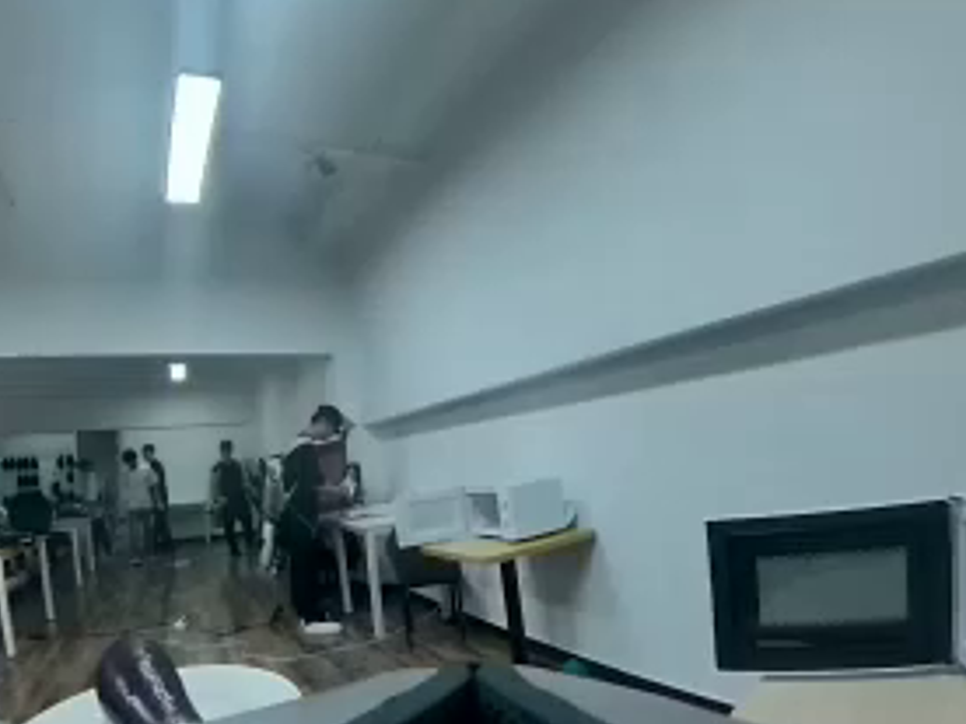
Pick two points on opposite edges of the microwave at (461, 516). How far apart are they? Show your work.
Physical size ≈ 82.9 cm
Opposite edges: (395, 523), (566, 506)
Apparent size = √((566 - 395)² + (523 - 506)²) = 172 px
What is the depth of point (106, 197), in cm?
350.2
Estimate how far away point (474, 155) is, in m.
2.845
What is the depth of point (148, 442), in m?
5.253
